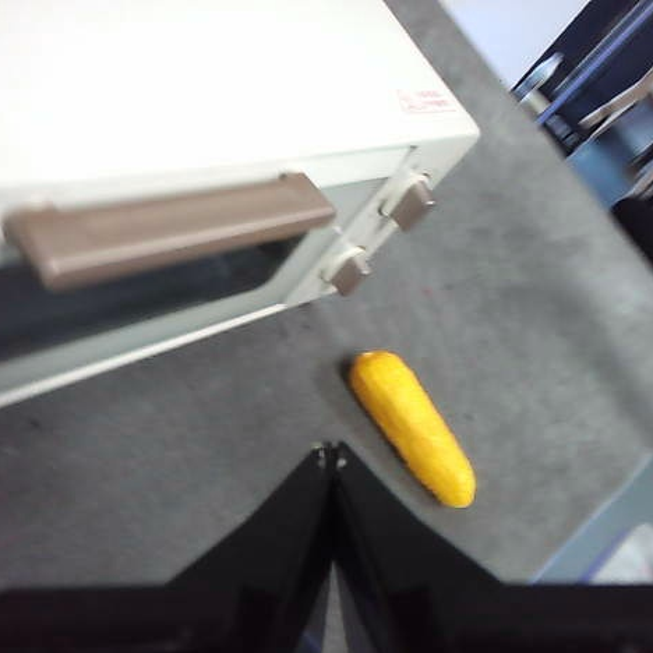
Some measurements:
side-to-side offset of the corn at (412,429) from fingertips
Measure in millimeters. 59 millimeters to the right
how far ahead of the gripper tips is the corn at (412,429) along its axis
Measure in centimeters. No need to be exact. 31 centimeters
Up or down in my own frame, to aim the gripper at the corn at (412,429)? down
